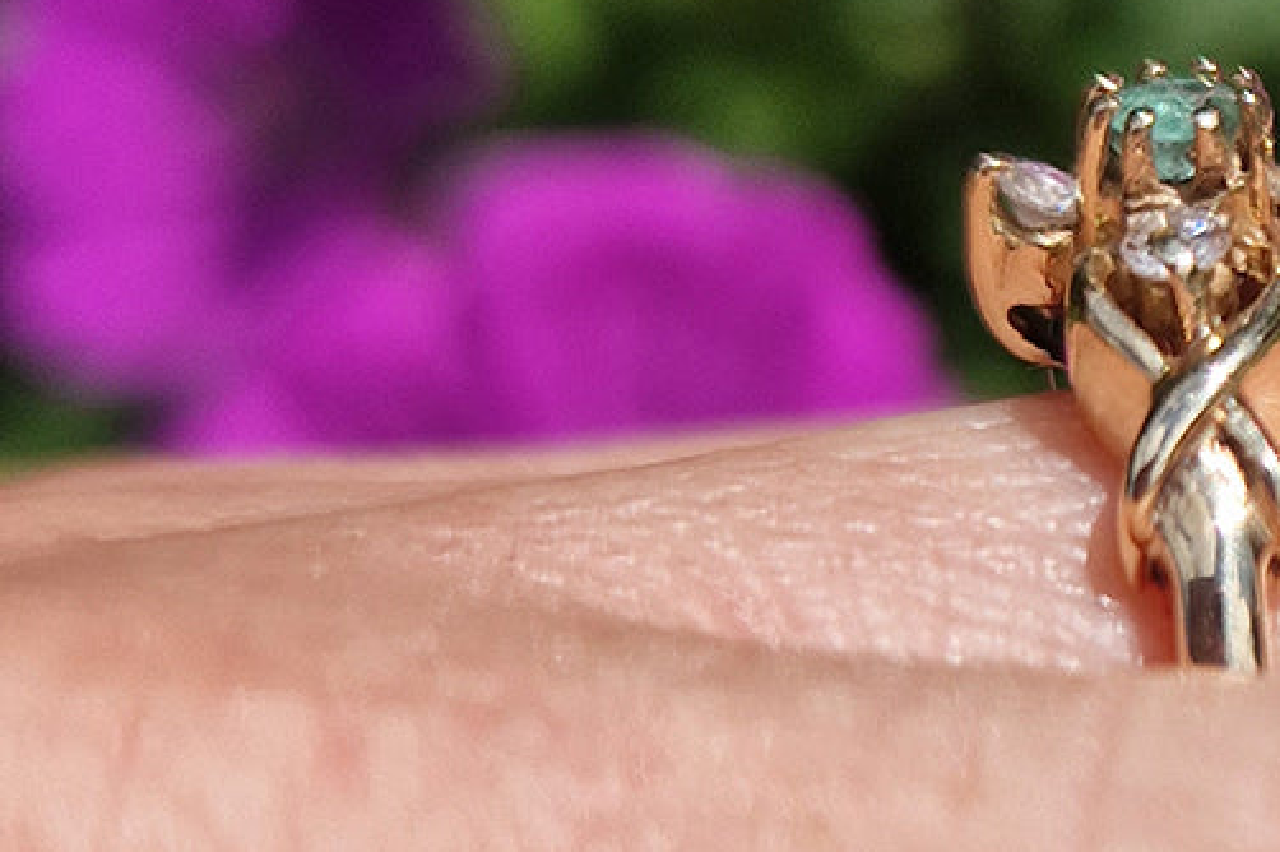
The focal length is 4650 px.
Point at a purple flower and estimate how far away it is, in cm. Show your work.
Location: (577, 312)
Edges: (179, 419), (891, 281)
Apparent size = √((891 - 179)² + (419 - 281)²) = 725 px
Actual size ≈ 2.7 cm
Depth = focal length × actual size / apparent size = 4650 × 2.7 / 725 = 17.3 cm
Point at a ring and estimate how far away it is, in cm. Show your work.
Location: (1184, 322)
Edges: (1148, 62), (1235, 669)
Apparent size = √((1235 - 1148)² + (669 - 62)²) = 613 px
Actual size ≈ 1.7 cm
Depth = focal length × actual size / apparent size = 4650 × 1.7 / 613 = 12.9 cm
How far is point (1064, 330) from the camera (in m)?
0.129
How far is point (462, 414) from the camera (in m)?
0.177
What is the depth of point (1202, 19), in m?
0.172
